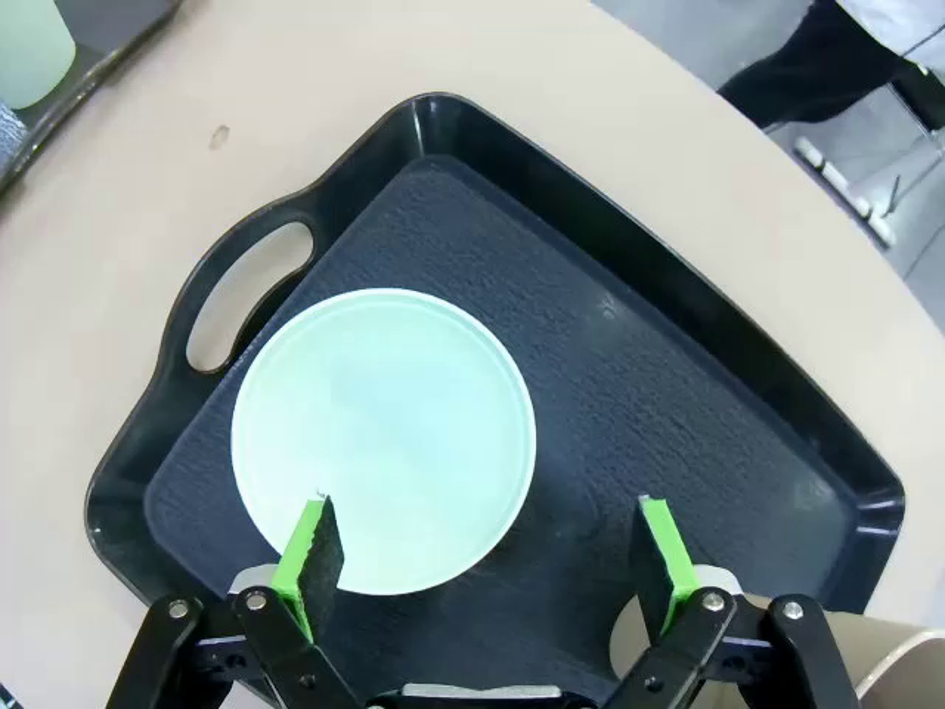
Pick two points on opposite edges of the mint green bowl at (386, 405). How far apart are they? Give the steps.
Physical size ~ 11.0 cm
Edges: (254, 362), (515, 516)
Size in pixels = sqrt((515 - 254)**2 + (516 - 362)**2) = 303 px
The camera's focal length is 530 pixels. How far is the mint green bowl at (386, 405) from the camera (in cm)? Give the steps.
Distance = focal length * physical size / size in pixels = 530 * 11.0 / 303 = 19.2 cm
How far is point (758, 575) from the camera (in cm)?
25.5
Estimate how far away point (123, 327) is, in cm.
23.3
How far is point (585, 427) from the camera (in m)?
0.255
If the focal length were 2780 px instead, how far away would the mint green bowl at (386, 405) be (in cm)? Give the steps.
Distance = focal length * physical size / size in pixels = 2780 * 11.0 / 303 = 100.9 cm
